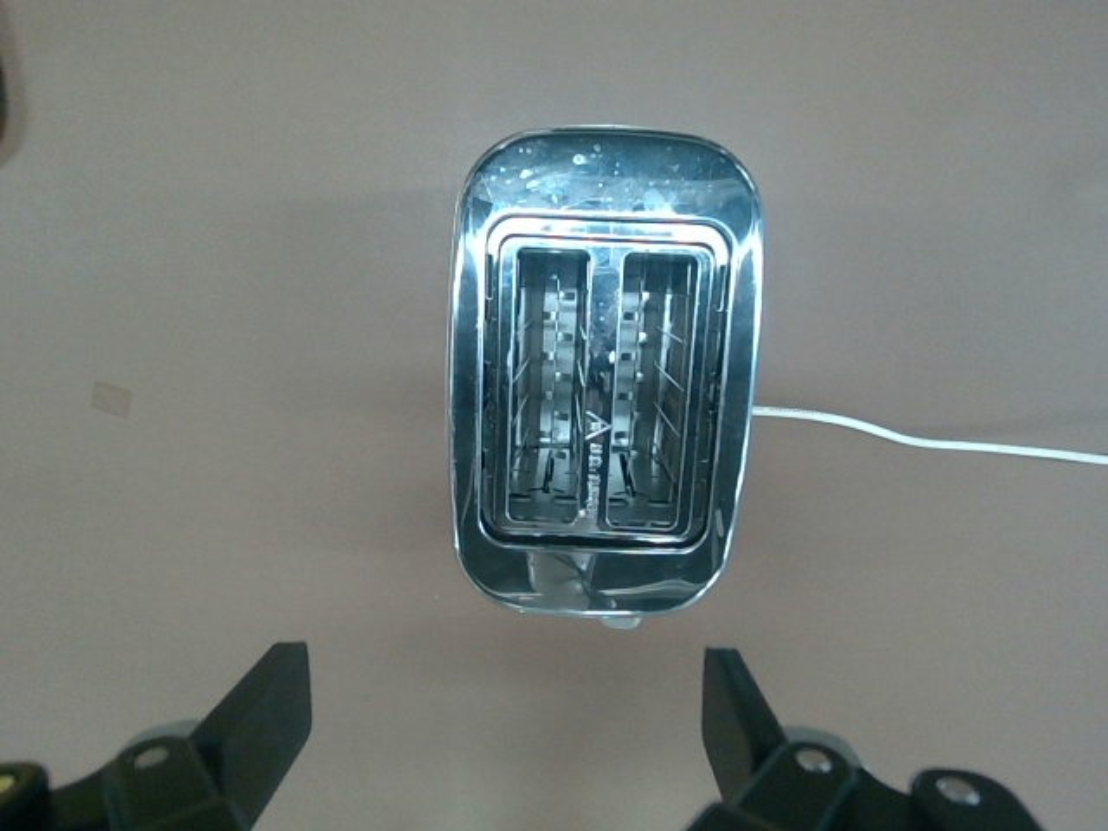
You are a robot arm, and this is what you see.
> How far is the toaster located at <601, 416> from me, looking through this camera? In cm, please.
33.9 cm
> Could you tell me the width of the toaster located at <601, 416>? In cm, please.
15.2 cm
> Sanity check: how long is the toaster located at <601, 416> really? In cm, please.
24.5 cm
